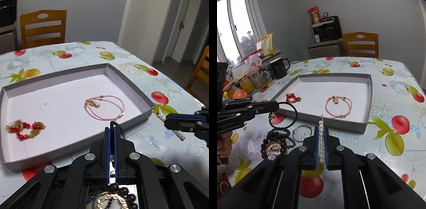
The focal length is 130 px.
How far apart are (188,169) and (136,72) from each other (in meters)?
0.337

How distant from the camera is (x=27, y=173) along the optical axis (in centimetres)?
15.7

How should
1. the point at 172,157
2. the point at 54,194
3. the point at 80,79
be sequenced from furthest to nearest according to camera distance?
the point at 80,79 > the point at 172,157 > the point at 54,194

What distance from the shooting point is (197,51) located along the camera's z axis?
118.45 inches

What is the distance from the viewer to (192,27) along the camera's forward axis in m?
2.245

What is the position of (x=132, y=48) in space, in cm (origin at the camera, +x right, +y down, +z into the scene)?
(44.9, -90.1, 192.9)

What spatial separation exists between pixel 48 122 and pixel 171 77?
95.18 inches

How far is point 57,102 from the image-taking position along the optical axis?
27.2 cm

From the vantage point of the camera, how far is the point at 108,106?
0.285m

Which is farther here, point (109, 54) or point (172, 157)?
point (109, 54)

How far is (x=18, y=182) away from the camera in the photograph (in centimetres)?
14.2

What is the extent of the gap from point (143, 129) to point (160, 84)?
0.692 ft

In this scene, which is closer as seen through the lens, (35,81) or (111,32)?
(35,81)

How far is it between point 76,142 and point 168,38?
2.738 meters

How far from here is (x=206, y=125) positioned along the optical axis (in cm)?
12.3

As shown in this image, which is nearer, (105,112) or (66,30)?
(105,112)

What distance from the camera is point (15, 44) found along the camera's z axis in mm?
843

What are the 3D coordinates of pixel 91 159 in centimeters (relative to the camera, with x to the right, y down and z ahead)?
(-0.9, 3.5, 7.7)

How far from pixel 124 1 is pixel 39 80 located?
5.321ft

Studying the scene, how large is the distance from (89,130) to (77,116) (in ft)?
0.131

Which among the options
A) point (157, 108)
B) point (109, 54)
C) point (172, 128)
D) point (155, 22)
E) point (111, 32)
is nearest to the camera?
point (172, 128)

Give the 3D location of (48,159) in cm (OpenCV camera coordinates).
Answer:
(-8.4, 8.2, 17.1)

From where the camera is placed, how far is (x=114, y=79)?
0.352 m
